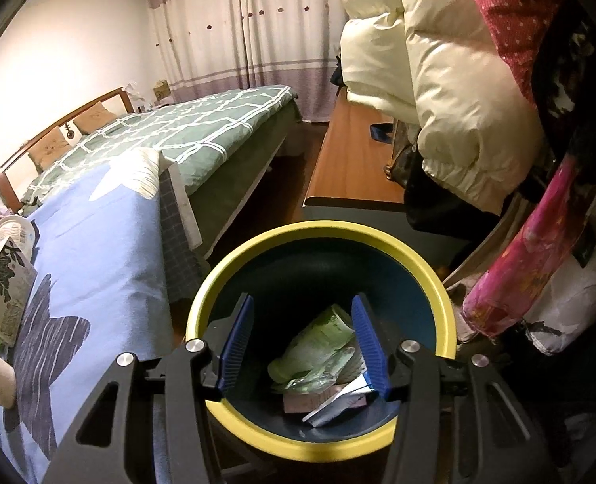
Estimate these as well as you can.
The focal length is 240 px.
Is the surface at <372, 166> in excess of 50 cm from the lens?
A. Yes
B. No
A
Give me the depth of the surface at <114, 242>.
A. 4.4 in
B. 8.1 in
B
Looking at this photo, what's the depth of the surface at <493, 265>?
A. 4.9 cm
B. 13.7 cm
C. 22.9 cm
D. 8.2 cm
B
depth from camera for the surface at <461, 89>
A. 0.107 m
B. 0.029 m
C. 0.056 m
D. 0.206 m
A
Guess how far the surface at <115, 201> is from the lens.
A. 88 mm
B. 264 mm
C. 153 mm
B
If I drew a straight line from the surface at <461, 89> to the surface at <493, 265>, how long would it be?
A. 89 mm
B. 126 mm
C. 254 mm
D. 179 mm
B
